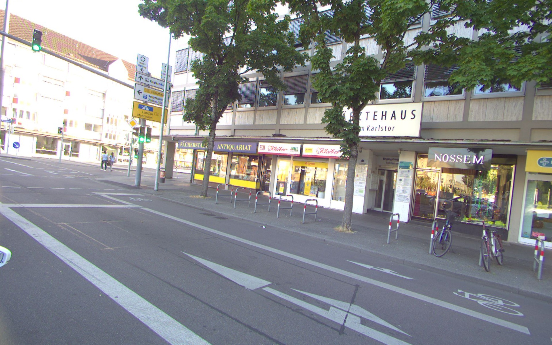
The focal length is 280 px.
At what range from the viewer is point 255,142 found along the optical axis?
15464mm

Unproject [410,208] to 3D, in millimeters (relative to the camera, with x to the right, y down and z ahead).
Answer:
(5715, 1157, 12195)

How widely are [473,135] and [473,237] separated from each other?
3.71m

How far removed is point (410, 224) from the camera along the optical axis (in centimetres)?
1188

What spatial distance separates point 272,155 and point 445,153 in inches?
348

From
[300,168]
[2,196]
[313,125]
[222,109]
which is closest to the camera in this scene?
[2,196]

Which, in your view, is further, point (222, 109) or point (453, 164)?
point (222, 109)

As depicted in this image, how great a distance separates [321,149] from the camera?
1274 cm

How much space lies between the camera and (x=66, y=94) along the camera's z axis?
4905 cm

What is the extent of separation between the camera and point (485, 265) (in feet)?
20.3

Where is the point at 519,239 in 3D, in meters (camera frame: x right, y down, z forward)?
(8.50, 2.01, 9.94)

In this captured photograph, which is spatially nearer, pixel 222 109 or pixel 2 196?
pixel 2 196

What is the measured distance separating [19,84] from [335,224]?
2186 inches

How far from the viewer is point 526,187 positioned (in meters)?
9.90

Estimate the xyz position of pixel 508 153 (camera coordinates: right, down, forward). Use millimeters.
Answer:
(7973, -892, 9775)

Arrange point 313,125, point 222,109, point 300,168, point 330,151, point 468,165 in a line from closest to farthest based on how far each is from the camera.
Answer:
point 468,165 → point 330,151 → point 222,109 → point 313,125 → point 300,168

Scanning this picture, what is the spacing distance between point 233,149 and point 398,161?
28.8 feet

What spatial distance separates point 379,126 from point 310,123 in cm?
453

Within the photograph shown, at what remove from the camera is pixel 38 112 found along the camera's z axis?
46.0m

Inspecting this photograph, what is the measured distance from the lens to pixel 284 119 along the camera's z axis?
1599 cm

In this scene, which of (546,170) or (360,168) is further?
(360,168)

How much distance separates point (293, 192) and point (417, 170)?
281 inches

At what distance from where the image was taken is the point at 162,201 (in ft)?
38.3
